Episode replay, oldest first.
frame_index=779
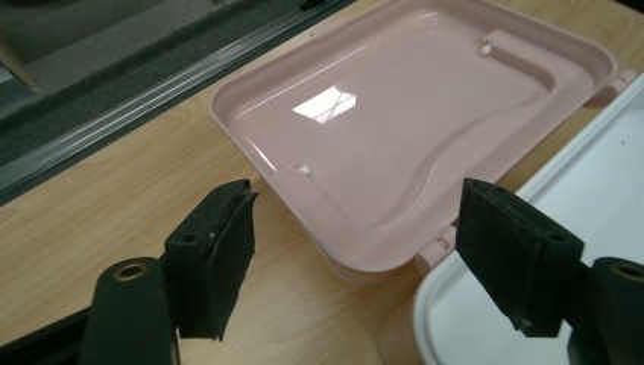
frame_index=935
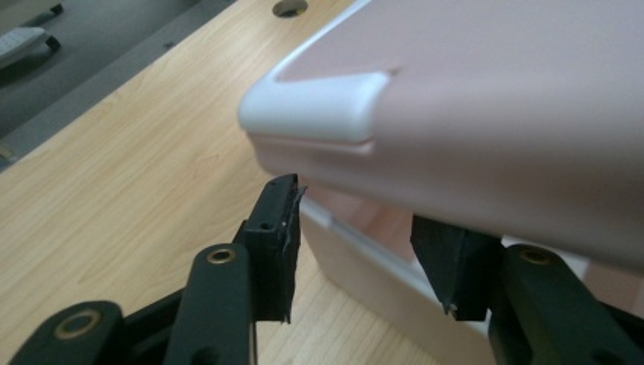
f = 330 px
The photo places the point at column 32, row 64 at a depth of 58.1 inches.
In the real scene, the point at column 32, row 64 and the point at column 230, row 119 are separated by 67.6 inches, point to point.
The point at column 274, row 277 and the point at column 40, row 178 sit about 15.0 inches from each other.
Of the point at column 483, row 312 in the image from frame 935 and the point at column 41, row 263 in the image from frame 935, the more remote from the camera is the point at column 41, row 263 in the image from frame 935.
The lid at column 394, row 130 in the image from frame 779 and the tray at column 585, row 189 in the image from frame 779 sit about 4.2 inches from each other.
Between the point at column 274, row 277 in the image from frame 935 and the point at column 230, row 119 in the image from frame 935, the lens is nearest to the point at column 274, row 277 in the image from frame 935.
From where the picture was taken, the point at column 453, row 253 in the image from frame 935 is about 3.1 inches away.
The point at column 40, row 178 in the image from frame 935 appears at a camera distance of 13.2 inches.
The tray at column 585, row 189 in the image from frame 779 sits 6.7 inches from the camera.
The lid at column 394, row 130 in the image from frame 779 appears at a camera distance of 8.3 inches.
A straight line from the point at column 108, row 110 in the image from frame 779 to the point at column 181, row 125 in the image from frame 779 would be 38.0 inches long.
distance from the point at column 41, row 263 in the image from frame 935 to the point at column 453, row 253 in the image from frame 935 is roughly 13.6 inches
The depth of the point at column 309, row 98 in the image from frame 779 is 8.9 inches.
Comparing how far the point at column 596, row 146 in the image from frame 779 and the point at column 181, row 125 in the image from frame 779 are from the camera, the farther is the point at column 181, row 125 in the image from frame 779.
